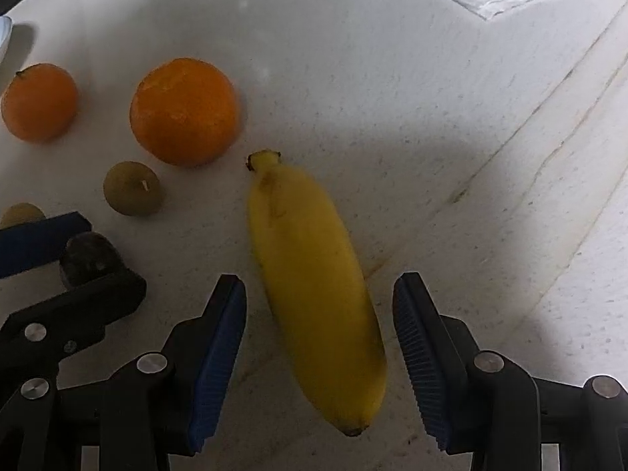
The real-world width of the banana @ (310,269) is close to 2.8 cm.
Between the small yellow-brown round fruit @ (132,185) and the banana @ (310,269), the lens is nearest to the banana.
